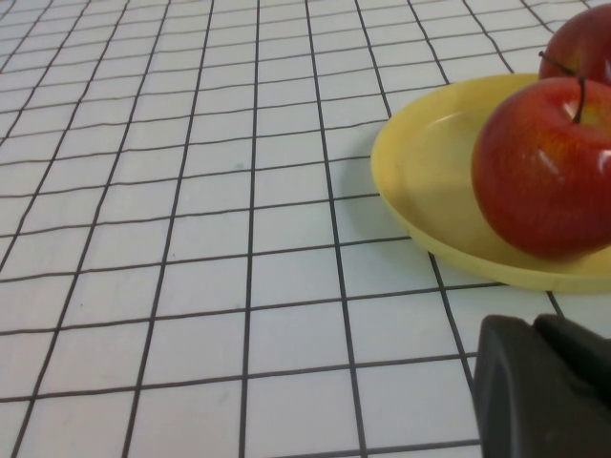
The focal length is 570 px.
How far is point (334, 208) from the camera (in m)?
0.334
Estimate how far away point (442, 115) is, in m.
0.379
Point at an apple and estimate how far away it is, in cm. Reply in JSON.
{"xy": [541, 150], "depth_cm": 24.1}
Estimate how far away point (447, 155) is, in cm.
35.5
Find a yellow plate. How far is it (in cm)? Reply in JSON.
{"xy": [421, 156], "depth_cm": 35.7}
